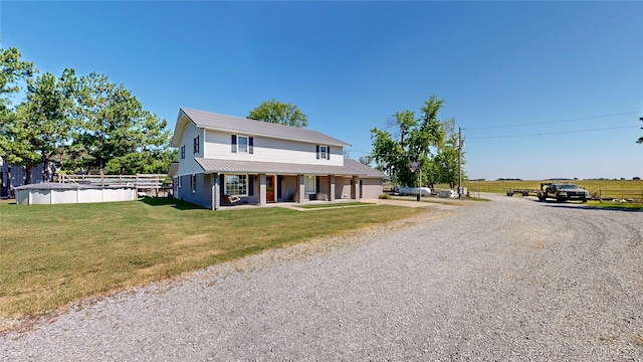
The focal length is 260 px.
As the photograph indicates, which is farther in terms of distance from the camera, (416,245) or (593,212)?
(593,212)

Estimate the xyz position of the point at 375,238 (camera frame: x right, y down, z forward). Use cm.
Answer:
(172, 184, 837)

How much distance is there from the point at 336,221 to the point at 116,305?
28.5 ft

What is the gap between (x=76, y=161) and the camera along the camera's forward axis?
27.8 m

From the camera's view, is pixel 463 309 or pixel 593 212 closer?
pixel 463 309

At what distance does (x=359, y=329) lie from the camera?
323cm

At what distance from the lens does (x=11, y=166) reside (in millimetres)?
25828

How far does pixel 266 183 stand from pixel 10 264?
14261 mm

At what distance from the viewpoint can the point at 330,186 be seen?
21969 mm

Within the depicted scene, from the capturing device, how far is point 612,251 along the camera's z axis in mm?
6805

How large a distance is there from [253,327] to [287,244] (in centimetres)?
419

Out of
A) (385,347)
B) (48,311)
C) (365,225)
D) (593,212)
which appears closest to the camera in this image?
(385,347)

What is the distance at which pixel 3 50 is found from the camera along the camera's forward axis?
23562 millimetres

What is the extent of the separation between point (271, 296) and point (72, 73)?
3796 centimetres

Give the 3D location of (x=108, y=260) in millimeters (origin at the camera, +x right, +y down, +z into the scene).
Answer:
(-4835, 1809, 5938)

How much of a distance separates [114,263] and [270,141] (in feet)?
50.6

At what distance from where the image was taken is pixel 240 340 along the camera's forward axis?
9.87ft

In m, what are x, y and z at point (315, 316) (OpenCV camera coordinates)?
(-0.08, 1.84, 3.57)

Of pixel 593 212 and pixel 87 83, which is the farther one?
pixel 87 83

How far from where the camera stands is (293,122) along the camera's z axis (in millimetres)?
46094

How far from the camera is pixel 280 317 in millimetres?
3549

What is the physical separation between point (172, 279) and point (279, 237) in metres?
3.75

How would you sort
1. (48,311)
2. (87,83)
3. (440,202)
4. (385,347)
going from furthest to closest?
(87,83) → (440,202) → (48,311) → (385,347)
